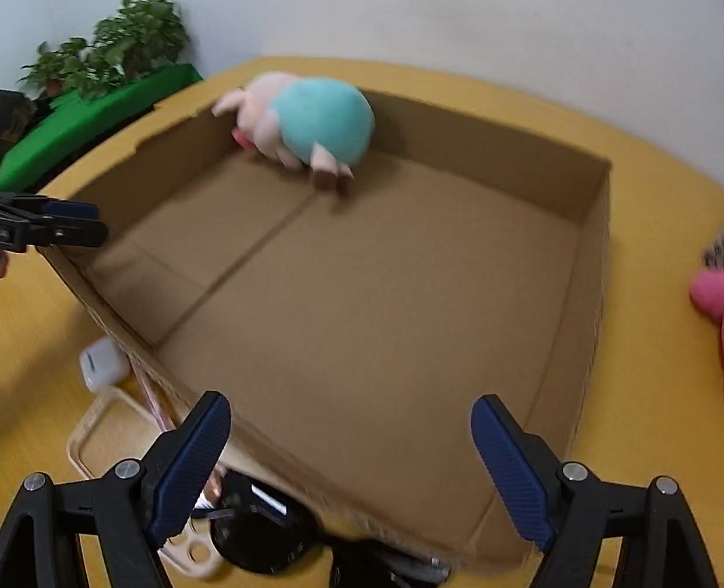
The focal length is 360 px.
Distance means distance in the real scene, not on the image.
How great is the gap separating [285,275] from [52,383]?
0.241 meters

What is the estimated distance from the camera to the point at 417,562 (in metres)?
0.153

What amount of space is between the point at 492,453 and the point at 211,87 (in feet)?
2.931

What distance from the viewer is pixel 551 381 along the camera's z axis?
20.4 cm

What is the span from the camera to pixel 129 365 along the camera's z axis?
0.768 ft

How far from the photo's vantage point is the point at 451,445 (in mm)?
199

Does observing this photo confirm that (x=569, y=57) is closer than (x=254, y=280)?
No

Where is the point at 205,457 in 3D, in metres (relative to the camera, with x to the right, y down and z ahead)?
(-0.044, 0.047, 0.088)

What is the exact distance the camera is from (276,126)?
29.8cm

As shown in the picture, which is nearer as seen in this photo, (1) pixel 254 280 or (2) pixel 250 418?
(2) pixel 250 418

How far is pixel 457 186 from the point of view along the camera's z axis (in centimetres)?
35.6

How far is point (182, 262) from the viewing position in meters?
0.300

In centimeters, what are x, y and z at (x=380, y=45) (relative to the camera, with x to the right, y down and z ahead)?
(5.1, -60.3, 71.9)

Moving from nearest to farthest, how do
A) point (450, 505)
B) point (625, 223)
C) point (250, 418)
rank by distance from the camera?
point (450, 505) → point (250, 418) → point (625, 223)

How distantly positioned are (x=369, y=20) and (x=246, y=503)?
93.2cm

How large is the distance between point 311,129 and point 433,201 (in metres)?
0.137

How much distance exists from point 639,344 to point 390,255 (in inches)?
9.41

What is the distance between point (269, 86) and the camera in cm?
32.3

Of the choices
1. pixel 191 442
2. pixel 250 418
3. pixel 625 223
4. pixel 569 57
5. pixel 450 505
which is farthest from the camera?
pixel 569 57

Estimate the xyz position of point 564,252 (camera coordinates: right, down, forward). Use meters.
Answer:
(0.194, -0.040, 0.302)

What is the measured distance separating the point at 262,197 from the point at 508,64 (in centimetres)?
63.9

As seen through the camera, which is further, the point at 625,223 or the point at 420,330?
the point at 625,223

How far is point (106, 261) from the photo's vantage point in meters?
0.306
